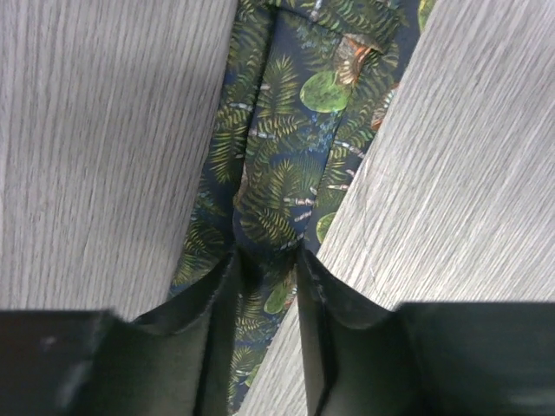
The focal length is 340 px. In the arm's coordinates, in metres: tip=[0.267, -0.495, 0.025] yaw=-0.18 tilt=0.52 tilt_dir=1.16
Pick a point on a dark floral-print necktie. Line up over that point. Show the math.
Dark floral-print necktie: pixel (316, 67)
Going straight down, the gripper lands at: (270, 251)
Gap right in the picture ≈ 0.015 m
Gap up in the picture ≈ 0.074 m
Picture right, in the arm's axes = (cos(yaw), sin(yaw)) = (cos(-0.18), sin(-0.18)) = (0.984, -0.179)
Picture up, in the arm's axes = (-sin(yaw), cos(yaw)) = (0.179, 0.984)
Move = gap right × picture right + gap up × picture up = 0.015 × (0.984, -0.179) + 0.074 × (0.179, 0.984) = (0.028, 0.070) m
New position = tip + move = (0.267, -0.495) + (0.028, 0.070) = (0.295, -0.425) m
Distance to move = √(0.028² + 0.070²) = 0.075 m
Lined up already (within 0.02 m)? 0.075 ≥ 0.02, so no
